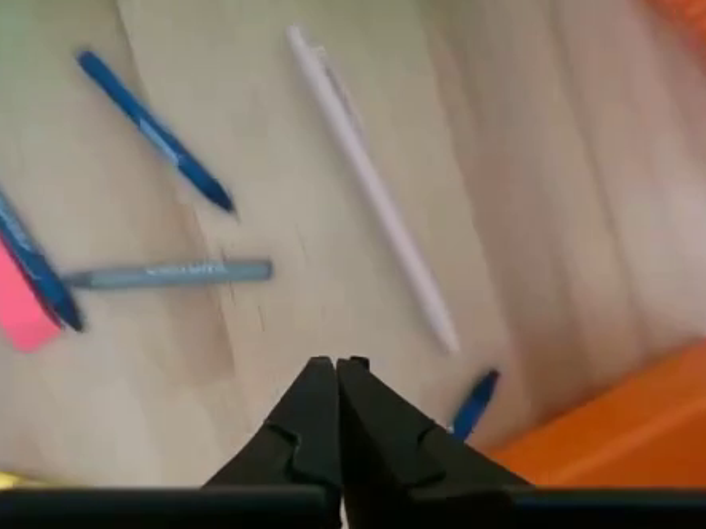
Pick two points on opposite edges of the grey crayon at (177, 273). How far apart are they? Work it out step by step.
True span ~ 8.7 cm
Opposite edges: (66, 281), (271, 268)
Span in the image = sqrt((271 - 66)**2 + (281 - 268)**2) = 205 px
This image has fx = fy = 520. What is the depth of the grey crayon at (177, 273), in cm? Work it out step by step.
Distance = focal length * true span / span in the image = 520 * 8.7 / 205 = 22.1 cm
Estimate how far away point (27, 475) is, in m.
0.223
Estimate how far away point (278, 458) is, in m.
0.064
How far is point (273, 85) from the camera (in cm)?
21.0
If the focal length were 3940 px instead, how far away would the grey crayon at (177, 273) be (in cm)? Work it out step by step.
Distance = focal length * true span / span in the image = 3940 * 8.7 / 205 = 167.2 cm
